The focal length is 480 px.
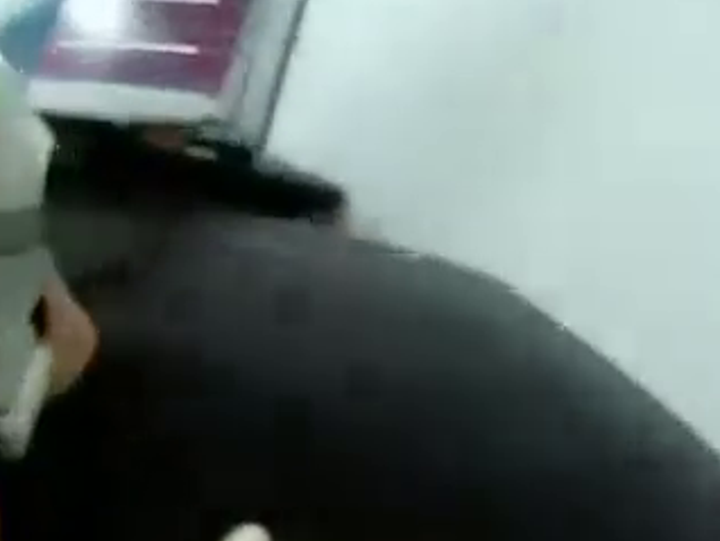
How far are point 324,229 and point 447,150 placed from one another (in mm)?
399

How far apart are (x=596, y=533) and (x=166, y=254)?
0.364 meters

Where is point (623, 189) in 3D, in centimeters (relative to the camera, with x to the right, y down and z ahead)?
(35.2, -12.3, 56.8)

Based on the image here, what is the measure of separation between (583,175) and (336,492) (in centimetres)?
62.4

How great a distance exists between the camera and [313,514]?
15.0cm

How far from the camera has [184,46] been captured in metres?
0.605

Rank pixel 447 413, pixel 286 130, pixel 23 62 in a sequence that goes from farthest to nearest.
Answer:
pixel 286 130, pixel 23 62, pixel 447 413

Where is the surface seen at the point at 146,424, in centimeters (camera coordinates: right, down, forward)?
(-8.3, 5.9, 16.6)

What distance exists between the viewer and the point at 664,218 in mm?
504

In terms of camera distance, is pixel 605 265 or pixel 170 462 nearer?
pixel 170 462

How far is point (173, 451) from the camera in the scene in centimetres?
15.7

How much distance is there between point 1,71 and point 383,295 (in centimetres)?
37.7

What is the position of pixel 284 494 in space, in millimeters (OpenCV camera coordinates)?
(-26, 79, 155)

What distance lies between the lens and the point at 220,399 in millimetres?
201

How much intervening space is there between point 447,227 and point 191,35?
57.5cm

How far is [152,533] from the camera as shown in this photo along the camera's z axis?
117 mm

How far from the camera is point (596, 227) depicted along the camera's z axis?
0.607 meters

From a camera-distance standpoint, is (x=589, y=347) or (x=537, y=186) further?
(x=537, y=186)

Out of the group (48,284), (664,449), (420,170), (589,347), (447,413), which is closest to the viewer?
(48,284)

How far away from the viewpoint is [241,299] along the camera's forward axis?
12.85 inches

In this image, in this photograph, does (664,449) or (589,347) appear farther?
(589,347)

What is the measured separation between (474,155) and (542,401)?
0.644 m

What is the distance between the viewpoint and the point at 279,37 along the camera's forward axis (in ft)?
6.790
